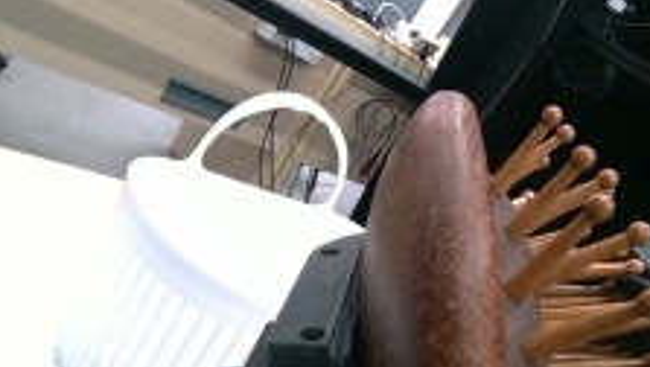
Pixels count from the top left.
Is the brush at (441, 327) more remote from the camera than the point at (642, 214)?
no
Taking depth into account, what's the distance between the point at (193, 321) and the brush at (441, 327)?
My estimate is 0.208 meters.
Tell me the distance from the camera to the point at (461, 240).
0.076 meters from the camera.
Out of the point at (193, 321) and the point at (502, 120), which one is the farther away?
The point at (502, 120), I'd say.
